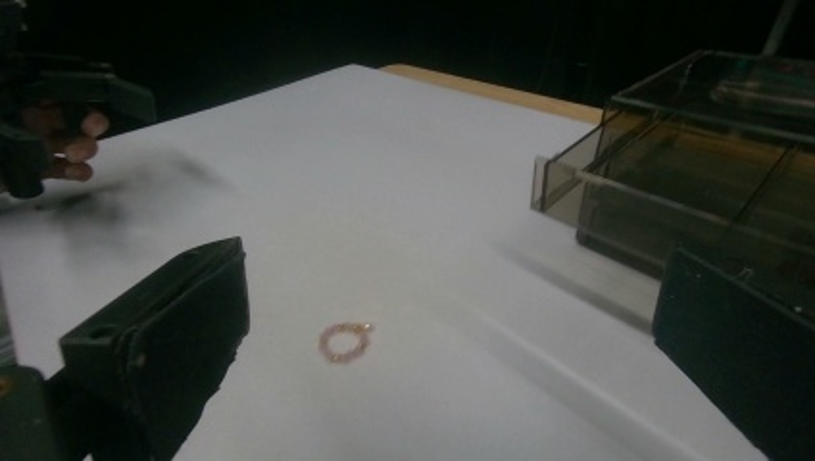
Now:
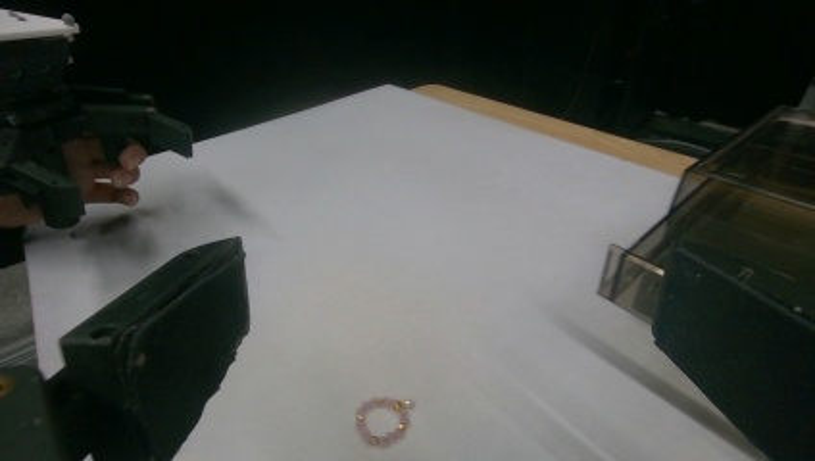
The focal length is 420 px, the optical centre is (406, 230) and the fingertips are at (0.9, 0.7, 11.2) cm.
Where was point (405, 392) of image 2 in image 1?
[365, 317]
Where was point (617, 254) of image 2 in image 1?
[542, 165]
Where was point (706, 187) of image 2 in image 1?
[633, 114]
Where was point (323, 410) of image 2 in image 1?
[288, 337]
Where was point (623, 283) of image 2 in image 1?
[550, 191]
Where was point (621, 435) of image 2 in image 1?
[560, 339]
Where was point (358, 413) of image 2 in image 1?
[320, 337]
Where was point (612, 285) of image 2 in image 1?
[541, 195]
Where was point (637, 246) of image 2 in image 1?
[560, 156]
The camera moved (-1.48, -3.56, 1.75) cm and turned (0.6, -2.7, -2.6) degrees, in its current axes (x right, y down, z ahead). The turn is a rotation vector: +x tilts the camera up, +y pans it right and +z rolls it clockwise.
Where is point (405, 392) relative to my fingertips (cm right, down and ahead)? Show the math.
Same point in image 1: (365, 317)
Lens distortion: small
Corrected for the turn = (365, 317) rotated by (-0.6, 2.7, 2.6) degrees = (381, 320)
Shift in y = 320 - 392 = -72 px
Pixels from centre = 320 - 230 = 90 px
Depth = (focal length * move down - pixels from centre * move ahead) / shift = (420 * (-3.56) - 90 * 1.75) / (-72) = (-1495.2 - 157.5) / (-72) = -1652.7 / (-72) = 23.0 cm
Right of the camera = (x - centre x) * depth / focal length = (405 - 406) * 23.0 / 420 = -0.1 cm
Down from the camera = (y - centre y) * depth / focal length = (392 - 230) * 23.0 / 420 = 8.9 cm
From the fingertips = (right, down, depth) - fingertips = (-0.1, 8.9, 23.0) - (0.9, 0.7, 11.2) = (-1.0, 8.2, 11.8) cm
Is that point where the fingertips would close? no
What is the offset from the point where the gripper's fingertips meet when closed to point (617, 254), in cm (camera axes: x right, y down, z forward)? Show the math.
Same point in image 1: (542, 165)
Lens distortion: small
Corrected for the turn = (542, 165) rotated by (-0.6, 2.7, 2.6) degrees = (567, 175)
Shift in y = 175 - 254 = -79 px
Pixels from centre = 175 - 230 = -55 px
Depth = (focal length * move down - pixels from centre * move ahead) / shift = (420 * (-3.56) - (-55) * 1.75) / (-79) = (-1495.2 - (-96.25)) / (-79) = -1398.95 / (-79) = 17.7 cm
Right of the camera = (x - centre x) * depth / focal length = (617 - 406) * 17.7 / 420 = 8.9 cm
Down from the camera = (y - centre y) * depth / focal length = (254 - 230) * 17.7 / 420 = 1.0 cm
From the fingertips = (right, down, depth) - fingertips = (8.9, 1.0, 17.7) - (0.9, 0.7, 11.2) = (8.0, 0.3, 6.5) cm
Is that point where the fingertips would close? no
